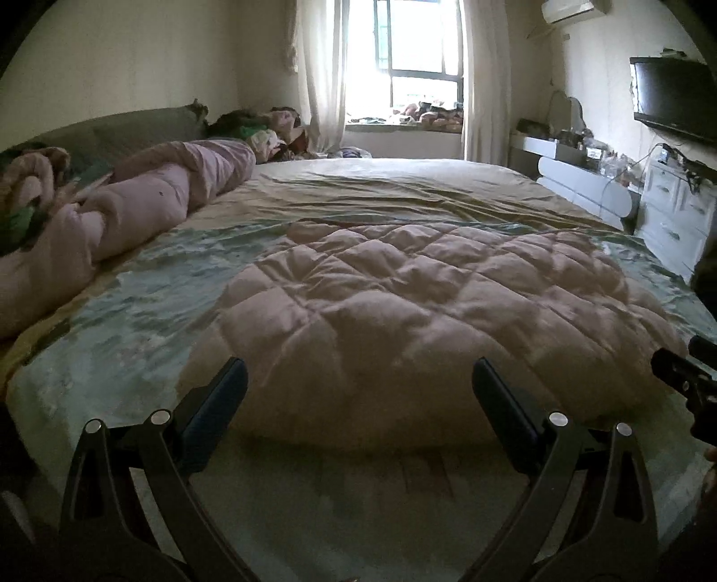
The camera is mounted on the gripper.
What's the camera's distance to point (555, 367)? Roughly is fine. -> about 0.16 m
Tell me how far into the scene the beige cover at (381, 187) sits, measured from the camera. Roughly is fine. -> about 0.90 m
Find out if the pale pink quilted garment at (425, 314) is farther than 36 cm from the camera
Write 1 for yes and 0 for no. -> 0
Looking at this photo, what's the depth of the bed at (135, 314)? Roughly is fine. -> about 0.35 m
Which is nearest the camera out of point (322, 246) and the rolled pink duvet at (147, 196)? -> point (322, 246)
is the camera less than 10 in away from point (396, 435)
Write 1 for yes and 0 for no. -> 1
